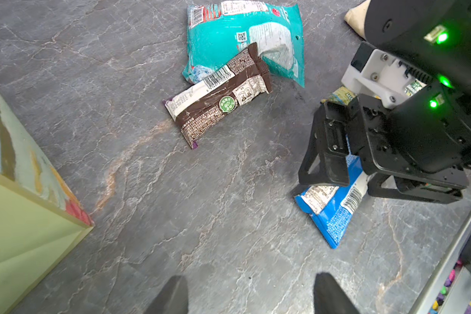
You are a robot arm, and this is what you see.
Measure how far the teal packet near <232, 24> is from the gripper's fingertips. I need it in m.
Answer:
0.291
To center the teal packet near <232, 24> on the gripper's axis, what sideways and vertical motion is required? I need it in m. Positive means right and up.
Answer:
(-0.012, 0.071)
